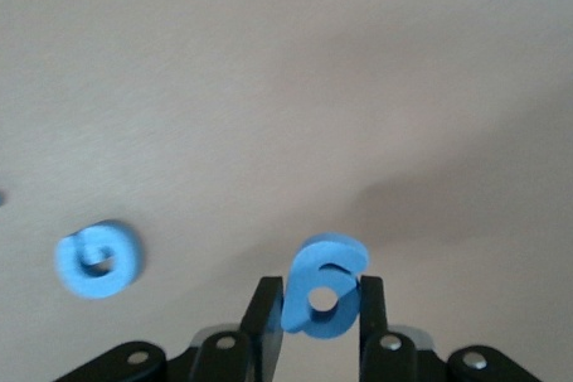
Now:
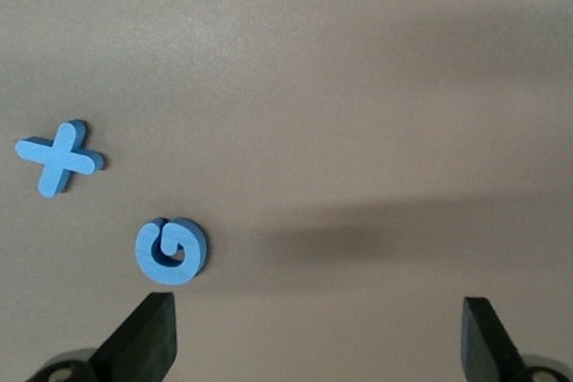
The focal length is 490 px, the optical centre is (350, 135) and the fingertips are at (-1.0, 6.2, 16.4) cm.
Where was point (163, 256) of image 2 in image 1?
[89, 267]
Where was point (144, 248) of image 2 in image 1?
[64, 265]
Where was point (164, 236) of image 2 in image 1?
[83, 246]
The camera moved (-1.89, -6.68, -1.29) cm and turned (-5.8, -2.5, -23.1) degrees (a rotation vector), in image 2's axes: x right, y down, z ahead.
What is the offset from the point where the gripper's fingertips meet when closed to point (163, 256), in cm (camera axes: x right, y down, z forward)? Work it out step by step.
Same point in image 1: (89, 267)
Lens distortion: small
With the camera's turn undone = (89, 267) rotated by (5.8, 2.5, 23.1) degrees = (98, 110)
Parallax in y = 110 - 256 = -146 px
Pixels from centre = 110 - 135 = -25 px
Depth = (focal length * move down - pixels from centre * move ahead) / parallax = (490 * (-6.68) - (-25) * (-1.29)) / (-146) = (-3273.2 - 32.25) / (-146) = -3305.45 / (-146) = 22.6 cm
Right of the camera = (x - centre x) * depth / focal length = (163 - 350) * 22.6 / 490 = -8.6 cm
Down from the camera = (y - centre y) * depth / focal length = (256 - 135) * 22.6 / 490 = 5.6 cm
Offset = (right, down, depth) - fingertips = (-8.6, 5.6, 22.6) - (-1.0, 6.2, 16.4) = (-7.6, -0.6, 6.2) cm
If I closed now, would that point be between the fingertips? no
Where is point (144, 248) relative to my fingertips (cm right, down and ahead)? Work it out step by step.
Same point in image 1: (64, 265)
Lens distortion: small
With the camera's turn undone = (64, 265) rotated by (5.8, 2.5, 23.1) degrees = (77, 99)
Parallax in y = 99 - 248 = -149 px
Pixels from centre = 99 - 135 = -36 px
Depth = (focal length * move down - pixels from centre * move ahead) / parallax = (490 * (-6.68) - (-36) * (-1.29)) / (-149) = (-3273.2 - 46.44) / (-149) = -3319.64 / (-149) = 22.3 cm
Right of the camera = (x - centre x) * depth / focal length = (144 - 350) * 22.3 / 490 = -9.4 cm
Down from the camera = (y - centre y) * depth / focal length = (248 - 135) * 22.3 / 490 = 5.1 cm
Offset = (right, down, depth) - fingertips = (-9.4, 5.1, 22.3) - (-1.0, 6.2, 16.4) = (-8.4, -1.1, 5.9) cm
If I closed now, would that point be between the fingertips? no
